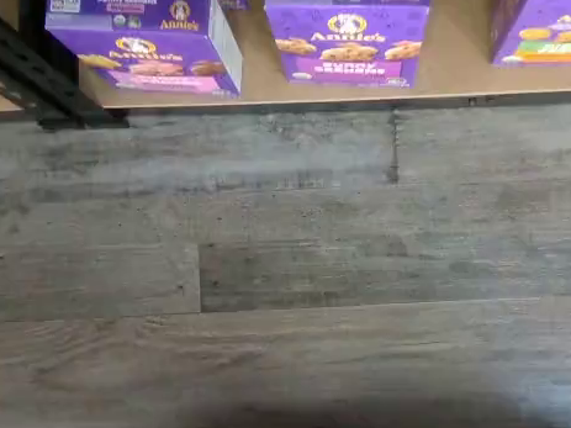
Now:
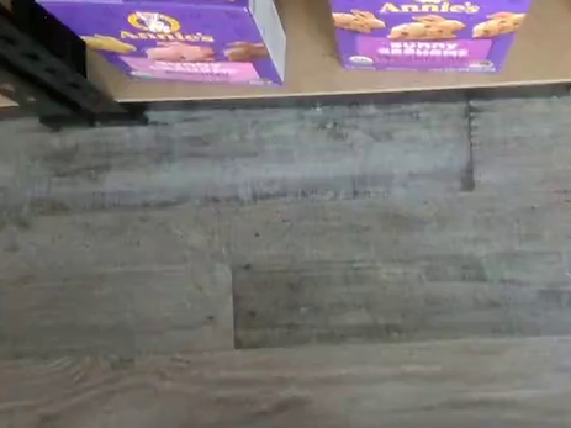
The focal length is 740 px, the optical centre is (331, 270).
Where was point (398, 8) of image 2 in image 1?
[325, 37]
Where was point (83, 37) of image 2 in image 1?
[79, 55]
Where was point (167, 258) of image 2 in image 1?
[144, 238]
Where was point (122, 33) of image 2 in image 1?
[111, 53]
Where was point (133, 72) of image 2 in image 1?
[118, 83]
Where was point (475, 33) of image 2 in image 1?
[387, 57]
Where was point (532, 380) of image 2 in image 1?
[443, 336]
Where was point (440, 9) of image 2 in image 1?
[356, 38]
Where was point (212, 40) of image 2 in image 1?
[181, 59]
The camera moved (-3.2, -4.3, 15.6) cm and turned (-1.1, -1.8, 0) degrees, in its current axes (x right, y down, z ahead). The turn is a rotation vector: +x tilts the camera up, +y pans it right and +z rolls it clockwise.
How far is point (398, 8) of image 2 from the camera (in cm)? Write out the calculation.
Same point in image 1: (325, 37)
Lens distortion: small
Without the rotation = (325, 37) rotated by (1.1, 1.8, 0) degrees = (348, 21)
Disparity in x = 348 - 398 = -50 px
Pixels from centre = 348 - 331 = 17 px
Depth = (focal length * move right - pixels from centre * move ahead) / disparity = (740 * (-3.2) - 17 * 15.6) / (-50) = (-2368 - 265.2) / (-50) = -2633.2 / (-50) = 52.7 cm
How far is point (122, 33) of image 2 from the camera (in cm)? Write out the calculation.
Same point in image 1: (111, 53)
Lens distortion: small
Without the rotation = (111, 53) rotated by (1.1, 1.8, 0) degrees = (135, 39)
Disparity in x = 135 - 122 = 13 px
Pixels from centre = 135 - 331 = -196 px
Depth = (focal length * move right - pixels from centre * move ahead) / disparity = (740 * (-3.2) - (-196) * 15.6) / 13 = (-2368 - (-3057.6)) / 13 = 689.6 / 13 = 53.0 cm
